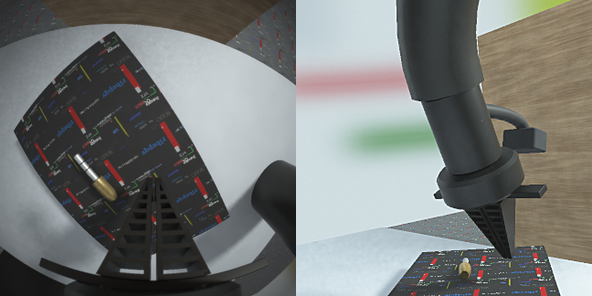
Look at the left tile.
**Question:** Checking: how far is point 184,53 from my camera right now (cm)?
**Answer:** 12.5 cm

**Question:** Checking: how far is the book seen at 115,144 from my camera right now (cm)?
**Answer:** 12.6 cm

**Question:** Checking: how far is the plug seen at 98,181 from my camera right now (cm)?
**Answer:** 12.2 cm

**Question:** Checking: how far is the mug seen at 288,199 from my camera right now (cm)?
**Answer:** 9.6 cm

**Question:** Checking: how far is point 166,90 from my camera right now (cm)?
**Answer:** 13.5 cm

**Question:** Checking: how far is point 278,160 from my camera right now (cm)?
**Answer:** 14.6 cm

